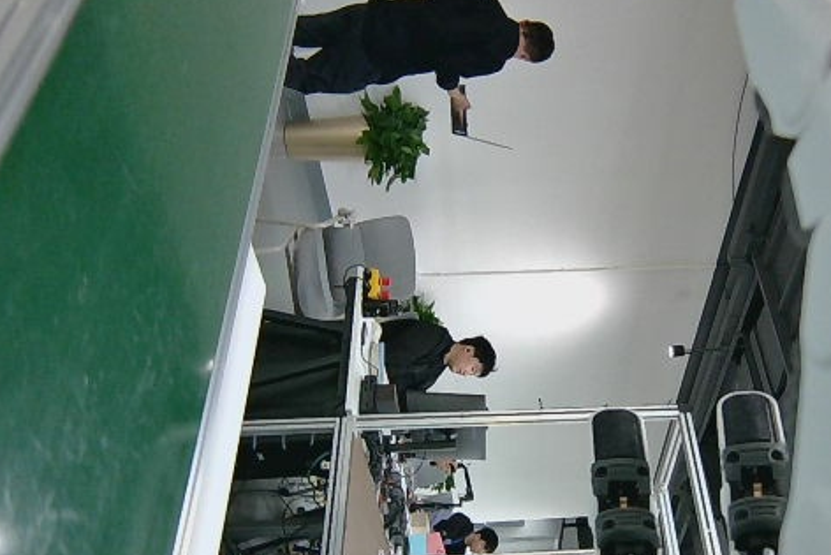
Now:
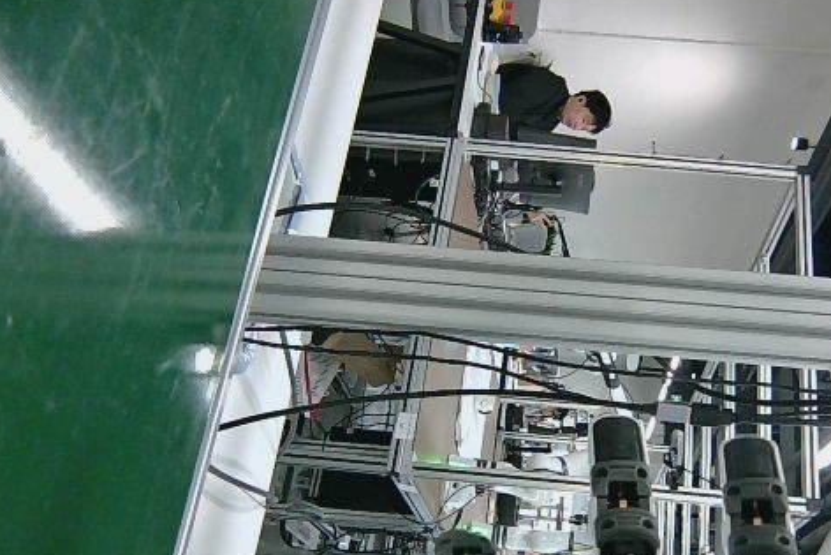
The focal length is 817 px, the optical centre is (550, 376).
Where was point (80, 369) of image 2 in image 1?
out of view
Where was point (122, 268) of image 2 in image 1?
out of view
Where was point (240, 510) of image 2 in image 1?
out of view
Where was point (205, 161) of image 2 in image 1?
out of view
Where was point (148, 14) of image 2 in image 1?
out of view
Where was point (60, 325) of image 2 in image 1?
out of view
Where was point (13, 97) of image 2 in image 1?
out of view
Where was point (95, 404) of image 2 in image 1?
out of view
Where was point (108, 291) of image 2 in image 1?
out of view
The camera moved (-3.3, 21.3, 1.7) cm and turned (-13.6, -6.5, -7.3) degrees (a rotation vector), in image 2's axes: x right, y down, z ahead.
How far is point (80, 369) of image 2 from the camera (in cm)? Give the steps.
Match in image 1: out of view, so can't triangulate
Estimated depth ≈ 27.2 cm
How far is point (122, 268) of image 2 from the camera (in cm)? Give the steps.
Match in image 1: out of view, so can't triangulate
Estimated depth ≈ 29.2 cm
